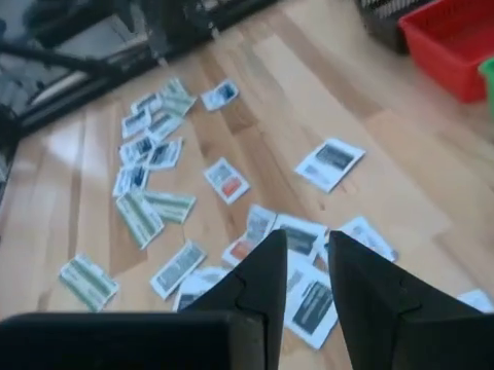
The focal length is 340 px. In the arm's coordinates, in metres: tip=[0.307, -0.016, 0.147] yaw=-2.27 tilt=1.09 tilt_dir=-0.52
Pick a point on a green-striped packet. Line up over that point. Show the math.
Green-striped packet: pixel (139, 215)
Where the gripper would land: (370, 359)
Error right in the image ≈ -0.232 m
Error up in the image ≈ 0.168 m
Image right, in the arm's axes = (cos(yaw), sin(yaw)) = (cos(-2.27), sin(-2.27)) = (-0.644, -0.765)
Image up, in the arm's axes = (-sin(yaw), cos(yaw)) = (0.765, -0.644)
Move = error right * image right + error up * image up = -0.232 * (-0.644, -0.765) + 0.168 * (0.765, -0.644) = (0.278, 0.069) m
Target = tip + move = (0.307, -0.016) + (0.278, 0.069) = (0.585, 0.053) m
Distance to move = sqrt(0.278^2 + 0.069^2) = 0.286 m
Lined up before the move (within 0.02 m)? 0.286 >= 0.02, so no
